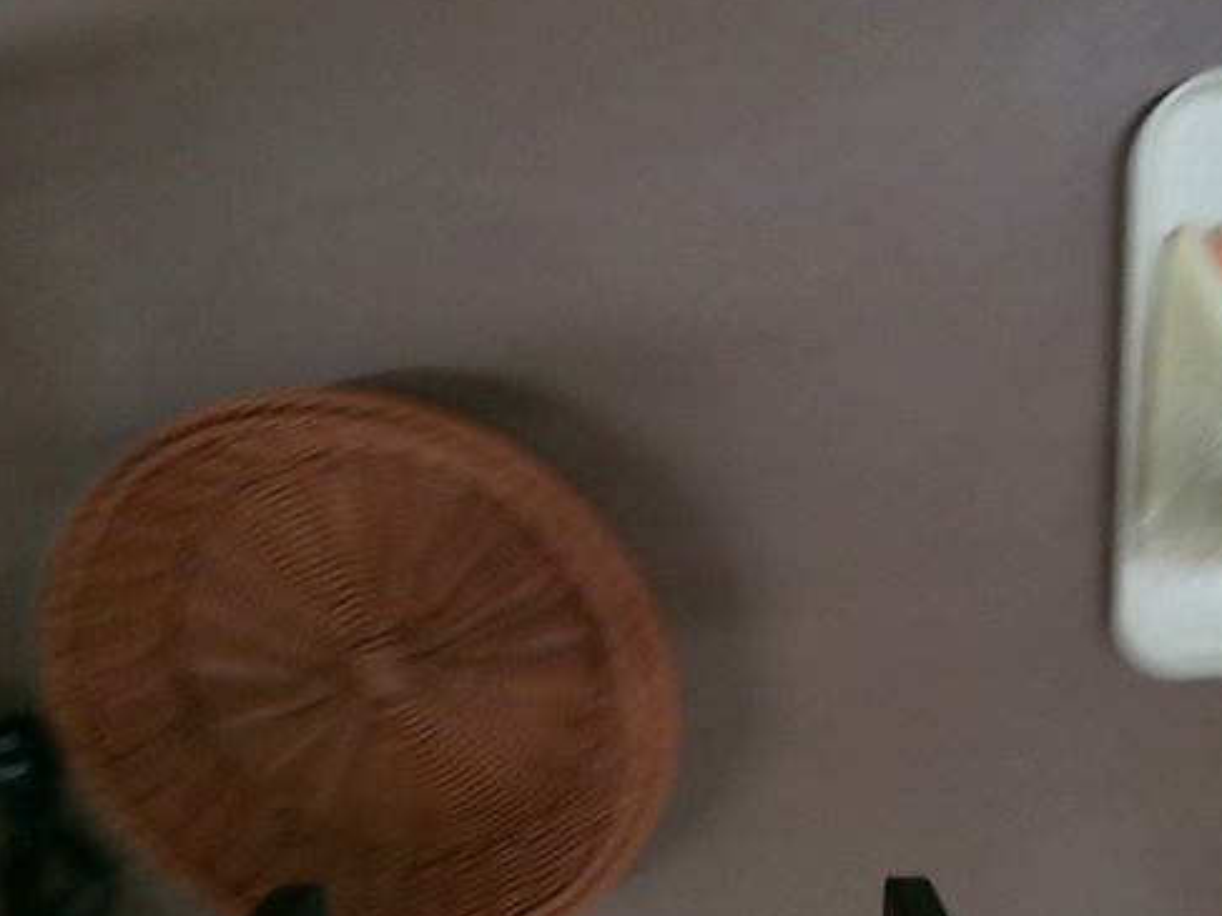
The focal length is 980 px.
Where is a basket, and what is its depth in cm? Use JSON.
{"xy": [355, 658], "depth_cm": 47.8}
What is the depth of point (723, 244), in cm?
42.3
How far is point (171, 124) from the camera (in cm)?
41.9
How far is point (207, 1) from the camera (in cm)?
40.4
